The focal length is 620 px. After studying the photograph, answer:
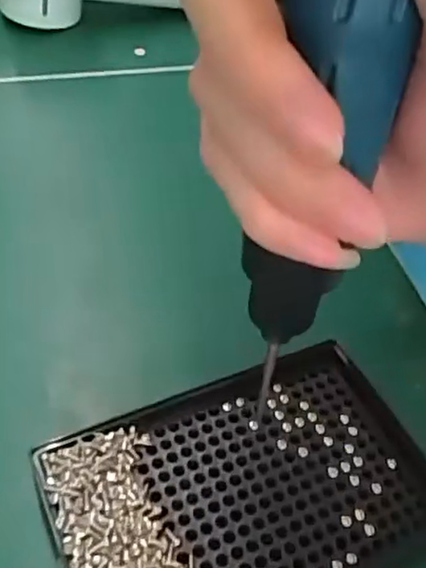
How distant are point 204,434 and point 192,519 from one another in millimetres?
35

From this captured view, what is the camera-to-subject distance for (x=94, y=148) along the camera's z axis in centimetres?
44.9

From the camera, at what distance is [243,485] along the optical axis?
234mm

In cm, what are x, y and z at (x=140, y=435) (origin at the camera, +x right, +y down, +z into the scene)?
(-2.9, 6.1, 24.4)

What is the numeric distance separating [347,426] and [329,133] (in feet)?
0.515

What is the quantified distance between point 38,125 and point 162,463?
0.284 metres

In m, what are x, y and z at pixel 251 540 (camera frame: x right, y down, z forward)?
(0.014, 0.092, 0.220)

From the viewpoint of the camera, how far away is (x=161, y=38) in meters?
0.486

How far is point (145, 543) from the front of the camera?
0.207 m

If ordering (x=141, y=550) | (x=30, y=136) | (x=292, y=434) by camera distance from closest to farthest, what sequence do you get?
(x=141, y=550), (x=292, y=434), (x=30, y=136)

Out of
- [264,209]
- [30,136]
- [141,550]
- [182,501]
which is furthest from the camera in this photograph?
[30,136]

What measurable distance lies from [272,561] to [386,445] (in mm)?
70

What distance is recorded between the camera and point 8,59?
448 mm

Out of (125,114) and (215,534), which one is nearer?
(215,534)

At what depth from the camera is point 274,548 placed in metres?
0.219

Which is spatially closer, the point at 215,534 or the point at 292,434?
the point at 215,534

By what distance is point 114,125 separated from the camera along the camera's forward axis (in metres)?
0.452

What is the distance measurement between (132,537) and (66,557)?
0.023 m

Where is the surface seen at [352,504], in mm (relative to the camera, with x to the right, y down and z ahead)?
(53, 83, 233)

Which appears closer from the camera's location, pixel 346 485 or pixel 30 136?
pixel 346 485

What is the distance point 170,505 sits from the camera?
0.737 ft

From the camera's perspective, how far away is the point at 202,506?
0.226 meters

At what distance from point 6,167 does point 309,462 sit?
30.0 centimetres
